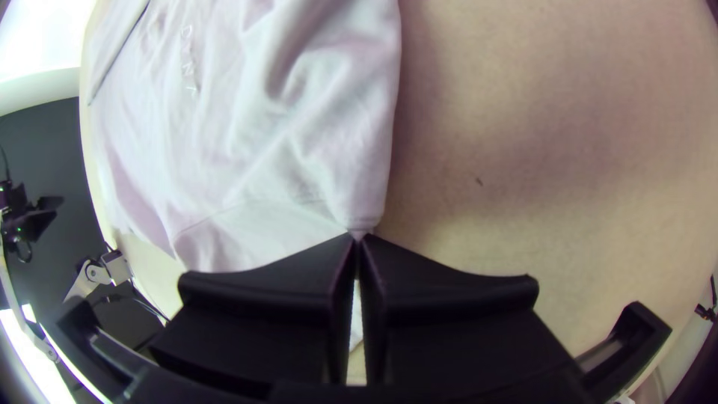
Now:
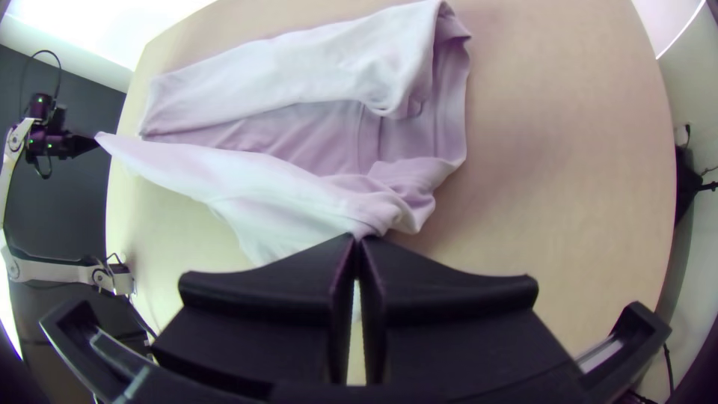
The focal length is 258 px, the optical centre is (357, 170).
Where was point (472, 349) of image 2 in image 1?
on the gripper
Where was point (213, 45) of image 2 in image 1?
out of view
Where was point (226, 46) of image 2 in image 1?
out of view
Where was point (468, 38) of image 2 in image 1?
out of view
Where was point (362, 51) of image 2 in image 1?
out of view
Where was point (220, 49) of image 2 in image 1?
out of view
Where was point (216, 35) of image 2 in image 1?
out of view
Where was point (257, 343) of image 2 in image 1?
on the gripper
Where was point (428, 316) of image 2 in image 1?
on the gripper
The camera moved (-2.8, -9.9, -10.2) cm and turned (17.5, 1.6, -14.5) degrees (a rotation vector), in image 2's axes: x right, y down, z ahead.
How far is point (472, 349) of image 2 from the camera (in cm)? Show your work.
Same point in image 1: it moves with the camera, so can't triangulate
Depth by eye: about 3.0 cm
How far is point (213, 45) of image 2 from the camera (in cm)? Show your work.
Same point in image 1: out of view, so can't triangulate
Depth by eye: about 36.9 cm
